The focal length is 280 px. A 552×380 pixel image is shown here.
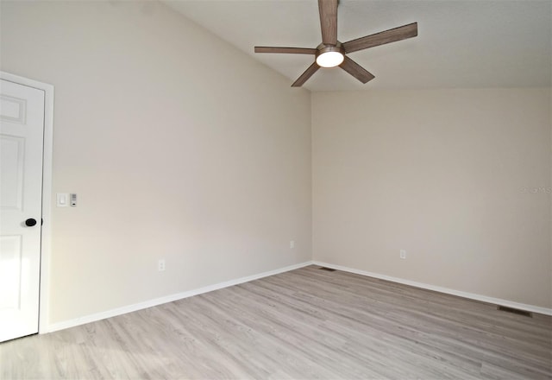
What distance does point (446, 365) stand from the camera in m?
1.95

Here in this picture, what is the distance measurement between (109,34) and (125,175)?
4.49 feet

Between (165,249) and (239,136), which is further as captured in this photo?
(239,136)

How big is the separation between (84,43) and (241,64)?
6.22 ft

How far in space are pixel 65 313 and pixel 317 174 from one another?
3795 millimetres

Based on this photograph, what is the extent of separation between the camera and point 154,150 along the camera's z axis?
3072 millimetres

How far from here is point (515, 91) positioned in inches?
122

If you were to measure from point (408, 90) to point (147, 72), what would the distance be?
10.7 feet

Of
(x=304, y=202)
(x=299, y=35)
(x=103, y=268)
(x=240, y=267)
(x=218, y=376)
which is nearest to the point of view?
(x=218, y=376)

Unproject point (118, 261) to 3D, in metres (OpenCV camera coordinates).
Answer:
(-1.55, 0.70, 2.79)

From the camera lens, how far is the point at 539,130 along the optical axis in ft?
9.77

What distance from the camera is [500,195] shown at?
3.18m

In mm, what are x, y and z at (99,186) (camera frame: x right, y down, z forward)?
(-1665, -28, 2688)

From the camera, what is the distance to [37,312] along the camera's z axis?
2.35m

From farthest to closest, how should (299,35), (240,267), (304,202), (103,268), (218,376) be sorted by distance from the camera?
(304,202) > (240,267) > (299,35) > (103,268) > (218,376)

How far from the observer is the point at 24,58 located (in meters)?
2.31

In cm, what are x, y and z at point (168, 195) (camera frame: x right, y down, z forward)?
(-119, 6, 317)

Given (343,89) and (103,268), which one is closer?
(103,268)

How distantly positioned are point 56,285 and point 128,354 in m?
0.98

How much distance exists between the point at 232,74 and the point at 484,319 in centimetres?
397

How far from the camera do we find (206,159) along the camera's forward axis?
354cm

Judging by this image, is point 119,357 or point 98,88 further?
point 98,88

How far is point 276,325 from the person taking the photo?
2561mm
